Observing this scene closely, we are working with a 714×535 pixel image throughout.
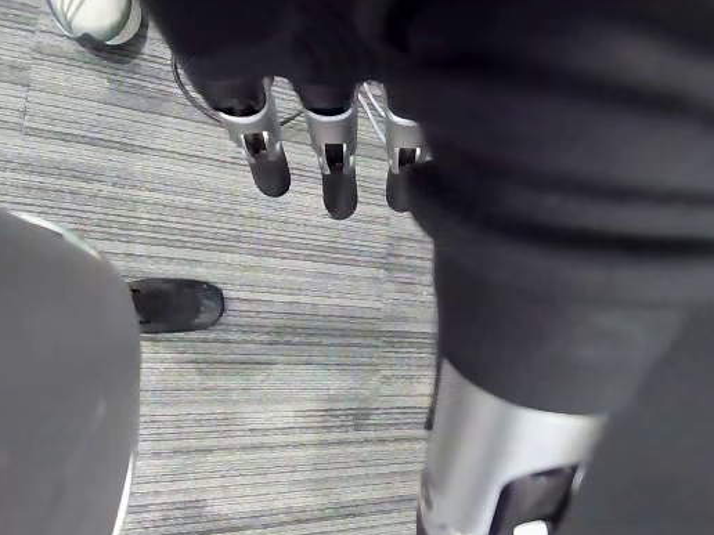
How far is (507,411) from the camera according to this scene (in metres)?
0.066

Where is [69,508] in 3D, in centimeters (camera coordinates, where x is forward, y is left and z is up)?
(15.0, 9.8, -8.2)

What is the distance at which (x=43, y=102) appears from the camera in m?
0.511

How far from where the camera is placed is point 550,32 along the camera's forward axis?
0.159ft

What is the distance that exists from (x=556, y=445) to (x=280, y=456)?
23.29 inches

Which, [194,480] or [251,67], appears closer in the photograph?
[251,67]

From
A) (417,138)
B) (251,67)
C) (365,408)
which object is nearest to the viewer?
(251,67)

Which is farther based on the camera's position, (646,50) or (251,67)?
(251,67)

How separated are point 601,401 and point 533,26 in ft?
0.189

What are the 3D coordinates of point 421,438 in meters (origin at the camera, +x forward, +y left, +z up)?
(0.659, -0.102, -0.271)

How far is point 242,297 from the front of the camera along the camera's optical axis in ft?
1.890

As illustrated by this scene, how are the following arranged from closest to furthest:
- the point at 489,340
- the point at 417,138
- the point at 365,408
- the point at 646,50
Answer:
1. the point at 646,50
2. the point at 489,340
3. the point at 417,138
4. the point at 365,408

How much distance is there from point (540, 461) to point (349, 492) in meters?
0.632

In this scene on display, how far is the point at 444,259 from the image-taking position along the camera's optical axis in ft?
0.233

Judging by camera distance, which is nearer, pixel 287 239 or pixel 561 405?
pixel 561 405

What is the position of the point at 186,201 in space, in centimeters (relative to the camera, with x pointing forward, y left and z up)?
(55.4, 21.9, 8.6)

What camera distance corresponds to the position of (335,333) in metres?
0.615

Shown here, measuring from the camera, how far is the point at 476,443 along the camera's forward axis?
0.251 feet

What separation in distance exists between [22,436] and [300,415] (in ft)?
1.621

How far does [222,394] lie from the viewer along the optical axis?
0.570m

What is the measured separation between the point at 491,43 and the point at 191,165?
1.846 ft

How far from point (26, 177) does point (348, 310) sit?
1.370 ft

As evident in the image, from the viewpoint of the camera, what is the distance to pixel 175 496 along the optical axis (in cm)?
55.5
